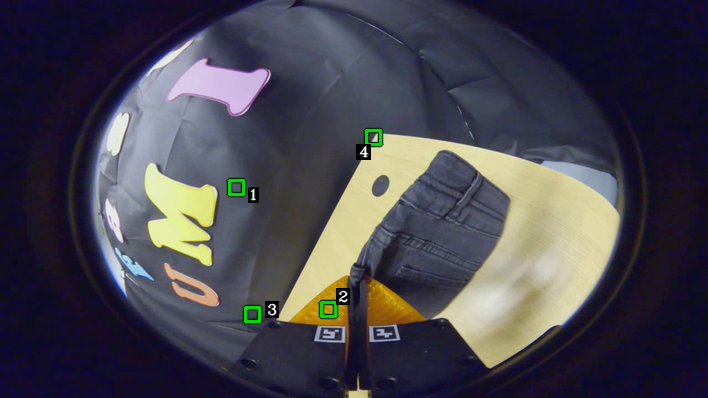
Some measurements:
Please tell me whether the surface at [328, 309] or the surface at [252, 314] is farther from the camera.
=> surface at [252, 314]
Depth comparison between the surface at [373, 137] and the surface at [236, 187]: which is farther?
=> surface at [373, 137]
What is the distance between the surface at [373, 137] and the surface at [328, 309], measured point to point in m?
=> 0.527
